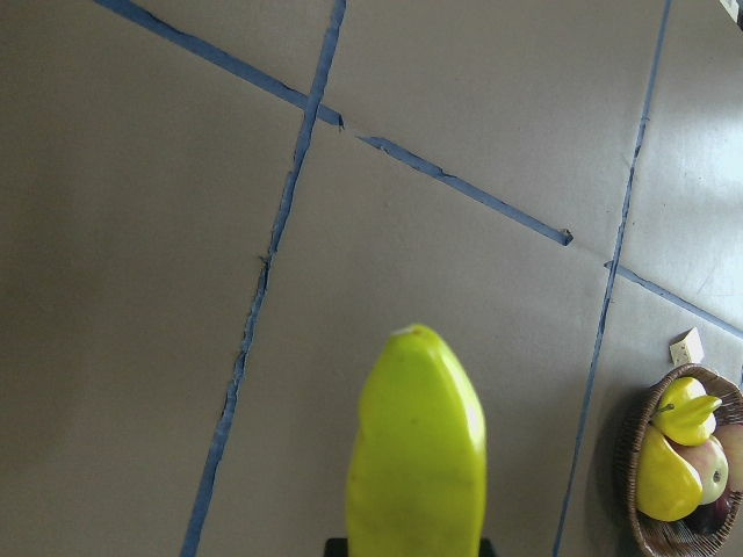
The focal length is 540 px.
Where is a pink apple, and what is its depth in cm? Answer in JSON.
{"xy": [705, 457], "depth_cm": 59.2}
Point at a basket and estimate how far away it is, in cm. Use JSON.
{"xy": [658, 539], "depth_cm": 61.5}
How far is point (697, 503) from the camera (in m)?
0.563
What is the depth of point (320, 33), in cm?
36.8
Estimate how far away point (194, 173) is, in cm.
32.4
